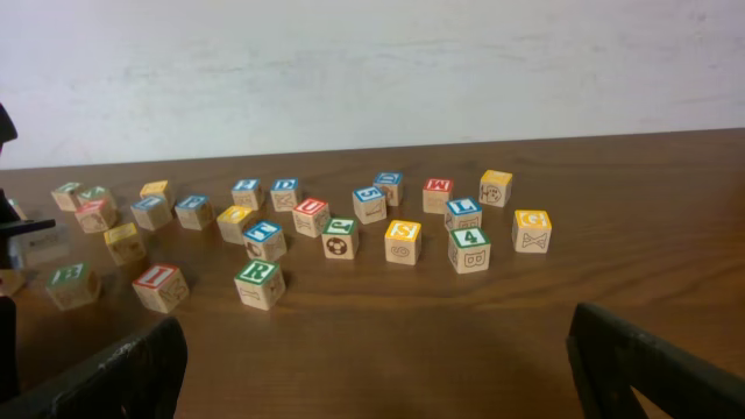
The block seen at (x=260, y=281) lies ahead of the gripper tips, along the gripper axis, by 192 millimetres.
The left-right offset of the cube seen at (x=404, y=231) with respect to the end effector is 32 millimetres to the right.
Relative to the end effector, the block seen at (x=260, y=281) falls on the left.
